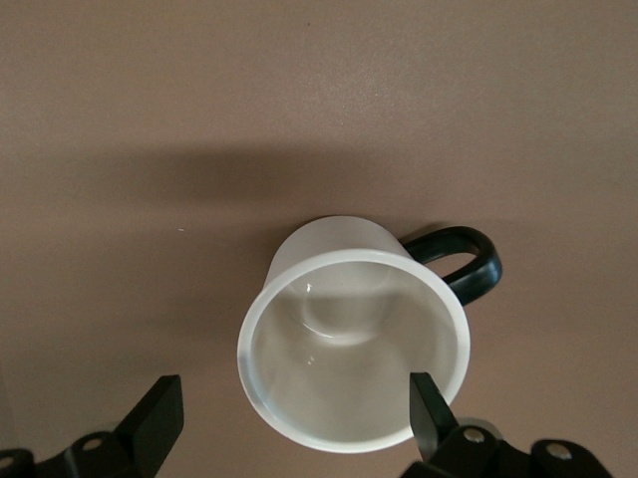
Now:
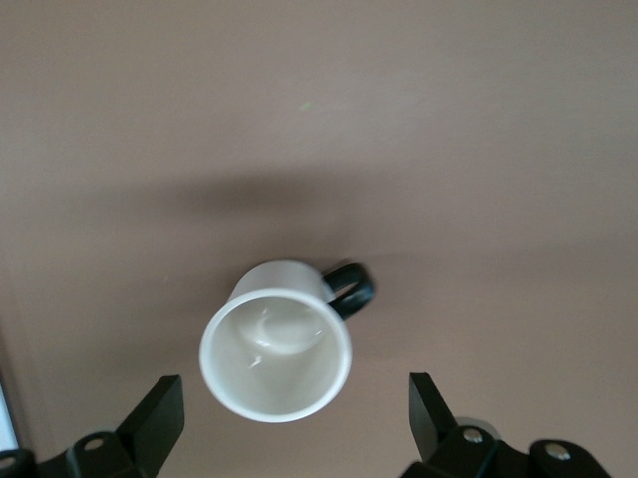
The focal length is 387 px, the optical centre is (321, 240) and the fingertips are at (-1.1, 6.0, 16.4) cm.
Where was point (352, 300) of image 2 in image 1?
[473, 281]
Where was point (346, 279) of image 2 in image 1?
[443, 249]
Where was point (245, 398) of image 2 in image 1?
[297, 415]
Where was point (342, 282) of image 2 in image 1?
[435, 253]
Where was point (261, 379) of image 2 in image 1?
[316, 389]
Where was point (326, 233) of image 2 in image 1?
[411, 184]
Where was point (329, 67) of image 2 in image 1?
out of view
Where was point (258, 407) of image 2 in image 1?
[314, 430]
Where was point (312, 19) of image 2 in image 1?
out of view
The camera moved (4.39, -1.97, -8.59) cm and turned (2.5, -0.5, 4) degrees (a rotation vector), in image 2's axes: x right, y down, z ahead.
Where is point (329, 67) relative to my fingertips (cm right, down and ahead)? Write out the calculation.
Same point in image 1: out of view, so can't triangulate
Depth by eye ≈ 28.4 cm
Right of the camera = (x - centre x) · depth / focal length = (329 - 321) · 28.4 / 387 = 0.6 cm
Down from the camera = (y - centre y) · depth / focal length = (67 - 240) · 28.4 / 387 = -12.7 cm
Offset = (right, down, depth) - fingertips = (0.6, -12.7, 28.4) - (-1.1, 6.0, 16.4) = (1.7, -18.7, 12.0) cm
Between the fingers? no
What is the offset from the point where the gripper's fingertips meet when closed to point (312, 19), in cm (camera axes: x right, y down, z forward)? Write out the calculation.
Same point in image 1: out of view, so can't triangulate
Depth by eye ≈ 27.6 cm
Right of the camera ≈ -0.7 cm
Down from the camera ≈ -16.0 cm
Offset = (right, down, depth) - fingertips = (-0.7, -16.0, 27.6) - (-1.1, 6.0, 16.4) = (0.4, -22.0, 11.2) cm
Between the fingers? no
